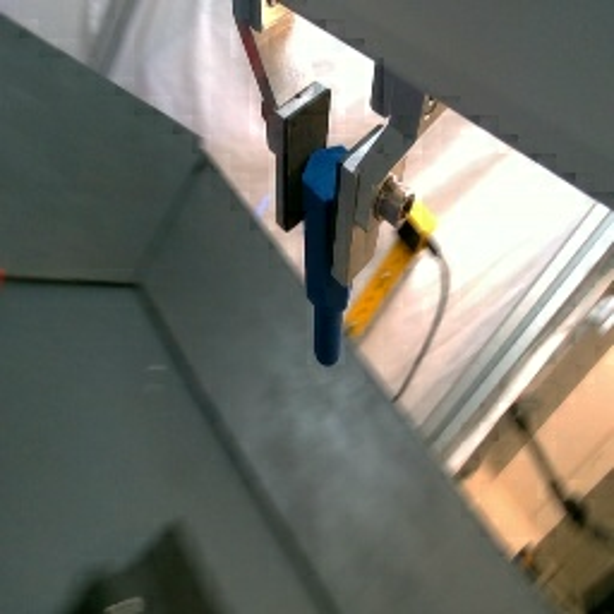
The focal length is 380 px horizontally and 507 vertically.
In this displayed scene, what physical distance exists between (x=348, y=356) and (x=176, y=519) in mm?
281

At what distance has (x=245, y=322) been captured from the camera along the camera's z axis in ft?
1.79

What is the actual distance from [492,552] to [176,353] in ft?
1.49

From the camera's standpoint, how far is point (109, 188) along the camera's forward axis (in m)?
0.49

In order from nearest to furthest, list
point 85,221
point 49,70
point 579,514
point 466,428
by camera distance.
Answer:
point 49,70 → point 85,221 → point 466,428 → point 579,514

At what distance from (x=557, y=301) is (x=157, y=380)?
1.743 ft

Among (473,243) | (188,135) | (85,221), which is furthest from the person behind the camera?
(188,135)

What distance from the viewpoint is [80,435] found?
0.35m

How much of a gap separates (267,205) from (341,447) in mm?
371

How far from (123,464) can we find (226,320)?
21.7 centimetres

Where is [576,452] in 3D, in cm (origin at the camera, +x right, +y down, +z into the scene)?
(66.0, 25.5, 88.6)

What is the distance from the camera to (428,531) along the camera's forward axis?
464 millimetres

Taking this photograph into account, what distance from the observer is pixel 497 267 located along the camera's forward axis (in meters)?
0.55

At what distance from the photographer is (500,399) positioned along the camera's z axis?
521 mm

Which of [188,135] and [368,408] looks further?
[188,135]

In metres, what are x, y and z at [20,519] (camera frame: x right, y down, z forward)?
(-0.210, 0.118, 0.279)

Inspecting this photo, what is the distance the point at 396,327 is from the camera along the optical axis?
1.973ft

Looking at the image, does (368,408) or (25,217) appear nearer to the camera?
(25,217)

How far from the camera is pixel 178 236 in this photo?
0.58m

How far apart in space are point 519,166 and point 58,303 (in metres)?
0.64

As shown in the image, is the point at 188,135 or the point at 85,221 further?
the point at 188,135

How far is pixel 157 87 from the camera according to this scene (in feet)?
2.71

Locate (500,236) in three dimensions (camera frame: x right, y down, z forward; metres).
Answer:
(0.299, -0.082, 0.557)
